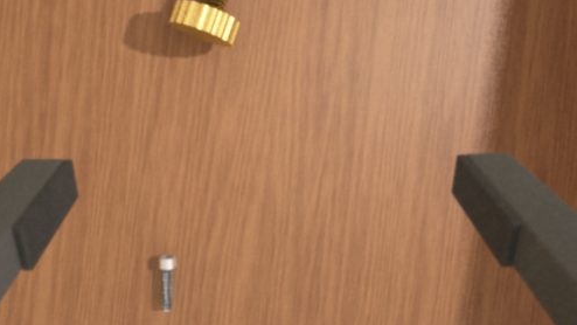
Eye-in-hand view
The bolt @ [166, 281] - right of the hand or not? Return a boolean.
false
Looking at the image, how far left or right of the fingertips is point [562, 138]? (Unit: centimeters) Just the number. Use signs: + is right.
25.7
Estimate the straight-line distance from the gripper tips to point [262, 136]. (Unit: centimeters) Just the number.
27.9
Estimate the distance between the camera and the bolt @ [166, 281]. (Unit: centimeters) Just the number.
37.1
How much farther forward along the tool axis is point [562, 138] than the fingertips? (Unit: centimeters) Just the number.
29.9
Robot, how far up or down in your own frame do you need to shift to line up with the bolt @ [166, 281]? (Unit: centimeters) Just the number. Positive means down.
19.9
